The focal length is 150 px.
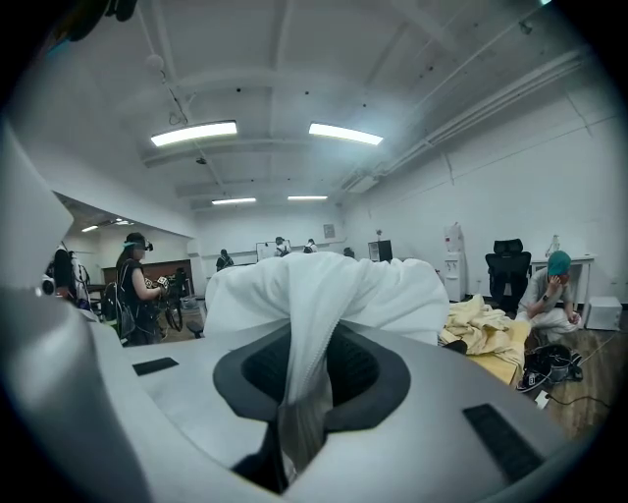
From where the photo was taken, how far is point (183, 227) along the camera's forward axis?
12.579ft

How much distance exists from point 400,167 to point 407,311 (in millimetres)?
4058

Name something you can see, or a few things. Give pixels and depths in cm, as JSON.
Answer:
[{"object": "white garment", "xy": [324, 284], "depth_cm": 10.5}]

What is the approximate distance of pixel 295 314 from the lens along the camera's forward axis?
10.3 centimetres

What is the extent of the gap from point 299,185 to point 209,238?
369.4 centimetres

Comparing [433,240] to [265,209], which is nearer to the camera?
[433,240]

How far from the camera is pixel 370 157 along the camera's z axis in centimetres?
313.1

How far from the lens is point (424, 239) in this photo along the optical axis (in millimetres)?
2770

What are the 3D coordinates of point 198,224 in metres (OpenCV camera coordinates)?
(-4.179, -0.868, 4.472)

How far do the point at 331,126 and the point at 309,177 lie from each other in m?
2.724

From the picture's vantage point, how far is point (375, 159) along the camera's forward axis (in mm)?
3223

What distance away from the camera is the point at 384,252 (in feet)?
10.166

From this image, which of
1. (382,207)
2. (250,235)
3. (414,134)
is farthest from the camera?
(250,235)

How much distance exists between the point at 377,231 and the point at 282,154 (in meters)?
2.999

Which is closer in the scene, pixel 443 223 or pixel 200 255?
pixel 443 223

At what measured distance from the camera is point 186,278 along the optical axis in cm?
411.1

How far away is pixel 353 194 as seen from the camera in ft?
16.675

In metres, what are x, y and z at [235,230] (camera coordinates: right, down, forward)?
(-2.817, -0.643, 4.802)
